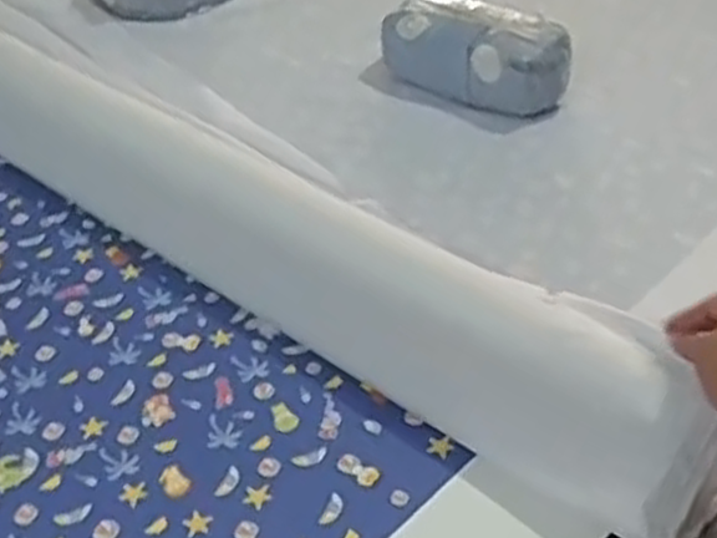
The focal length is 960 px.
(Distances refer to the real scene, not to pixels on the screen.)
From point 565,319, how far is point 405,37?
23.01 inches

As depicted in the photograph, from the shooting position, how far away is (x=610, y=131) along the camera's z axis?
3.835 ft

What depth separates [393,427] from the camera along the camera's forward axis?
82.9 cm

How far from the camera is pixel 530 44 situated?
1.152 metres

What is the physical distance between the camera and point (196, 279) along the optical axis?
3.244 ft

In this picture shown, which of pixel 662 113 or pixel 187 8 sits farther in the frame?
pixel 187 8

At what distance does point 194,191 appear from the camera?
0.959 metres

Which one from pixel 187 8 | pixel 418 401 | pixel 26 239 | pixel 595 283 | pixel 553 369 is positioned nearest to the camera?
pixel 553 369

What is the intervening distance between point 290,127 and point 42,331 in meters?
0.430

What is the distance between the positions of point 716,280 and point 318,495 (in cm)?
45.2

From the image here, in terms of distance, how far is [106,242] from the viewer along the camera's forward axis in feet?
3.461

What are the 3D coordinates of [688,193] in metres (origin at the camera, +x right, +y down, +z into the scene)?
(0.357, -0.081, 1.047)

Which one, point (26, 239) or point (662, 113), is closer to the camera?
point (26, 239)

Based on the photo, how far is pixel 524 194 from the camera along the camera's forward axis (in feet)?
3.518

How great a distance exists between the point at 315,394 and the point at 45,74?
1.931ft

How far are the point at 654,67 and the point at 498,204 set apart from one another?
0.357 m

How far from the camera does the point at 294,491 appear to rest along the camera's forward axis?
78.5 centimetres

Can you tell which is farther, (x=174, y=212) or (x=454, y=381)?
(x=174, y=212)

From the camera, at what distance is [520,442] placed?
0.746 metres

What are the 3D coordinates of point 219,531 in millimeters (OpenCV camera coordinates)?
(-110, 208, 757)

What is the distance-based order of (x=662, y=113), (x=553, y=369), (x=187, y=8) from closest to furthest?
(x=553, y=369)
(x=662, y=113)
(x=187, y=8)

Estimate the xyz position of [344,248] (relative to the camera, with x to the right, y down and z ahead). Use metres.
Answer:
(-0.013, -0.018, 0.863)

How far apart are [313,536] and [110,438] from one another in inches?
8.32
